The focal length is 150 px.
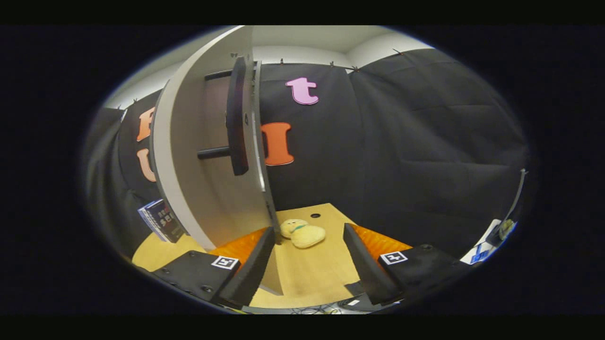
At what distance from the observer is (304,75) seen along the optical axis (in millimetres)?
831

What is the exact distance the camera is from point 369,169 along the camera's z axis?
105.5 centimetres

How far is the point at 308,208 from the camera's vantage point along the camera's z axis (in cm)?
91.6

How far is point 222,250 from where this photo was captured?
0.09 m

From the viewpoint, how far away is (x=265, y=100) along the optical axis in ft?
2.60

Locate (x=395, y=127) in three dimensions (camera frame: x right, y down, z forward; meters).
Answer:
(0.555, -0.349, 0.815)

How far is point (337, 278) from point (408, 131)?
3.024 ft

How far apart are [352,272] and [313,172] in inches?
27.17

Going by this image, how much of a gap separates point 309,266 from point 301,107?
3.069 feet

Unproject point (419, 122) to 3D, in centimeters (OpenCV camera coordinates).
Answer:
(66.2, -36.4, 67.5)

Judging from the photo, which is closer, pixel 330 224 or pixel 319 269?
pixel 319 269

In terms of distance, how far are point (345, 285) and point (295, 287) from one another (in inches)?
5.66

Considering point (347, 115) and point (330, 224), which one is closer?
point (330, 224)

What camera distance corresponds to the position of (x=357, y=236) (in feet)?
0.39

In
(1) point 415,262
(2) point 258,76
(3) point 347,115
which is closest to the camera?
(1) point 415,262

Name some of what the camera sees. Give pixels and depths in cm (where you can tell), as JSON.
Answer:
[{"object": "yellow plush toy", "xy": [305, 234], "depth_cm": 53.4}, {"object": "cabinet door", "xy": [208, 189]}, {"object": "wooden table", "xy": [307, 279], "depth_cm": 37.1}, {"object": "dark book", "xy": [160, 220]}]

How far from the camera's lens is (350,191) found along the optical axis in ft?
3.45

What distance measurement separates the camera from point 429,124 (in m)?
0.63
